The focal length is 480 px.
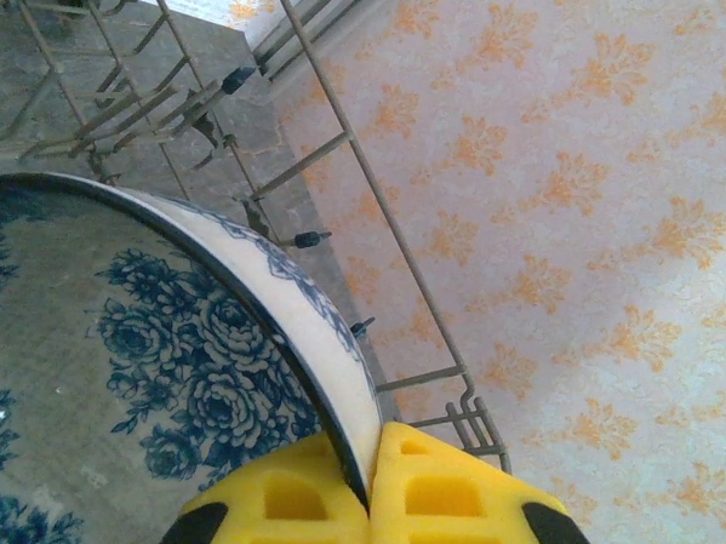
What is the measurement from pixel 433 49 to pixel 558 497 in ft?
1.486

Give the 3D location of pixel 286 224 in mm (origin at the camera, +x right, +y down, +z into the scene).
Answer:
(-70, -44, 439)

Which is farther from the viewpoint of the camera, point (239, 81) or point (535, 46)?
point (535, 46)

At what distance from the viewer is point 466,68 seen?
0.434 metres

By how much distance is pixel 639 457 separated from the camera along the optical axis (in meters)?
0.412

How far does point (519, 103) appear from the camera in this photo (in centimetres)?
41.4

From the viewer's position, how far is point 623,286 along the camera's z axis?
39.5 cm

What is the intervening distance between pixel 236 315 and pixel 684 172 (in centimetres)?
37.7

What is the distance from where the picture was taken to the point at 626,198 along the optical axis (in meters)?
0.381

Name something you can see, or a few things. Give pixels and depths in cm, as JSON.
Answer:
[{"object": "wallpaper", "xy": [561, 167], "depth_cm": 40.4}, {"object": "bowl", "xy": [163, 350], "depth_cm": 12.6}]

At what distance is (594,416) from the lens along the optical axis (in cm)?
42.7

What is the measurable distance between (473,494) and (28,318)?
11.3 cm

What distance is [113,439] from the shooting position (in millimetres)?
132

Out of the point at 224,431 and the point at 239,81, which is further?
the point at 239,81

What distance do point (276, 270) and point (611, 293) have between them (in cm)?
39.5

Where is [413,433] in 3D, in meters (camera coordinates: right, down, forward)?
(0.009, 0.030, 0.087)

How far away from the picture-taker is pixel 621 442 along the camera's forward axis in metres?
0.419

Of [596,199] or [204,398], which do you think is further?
[596,199]
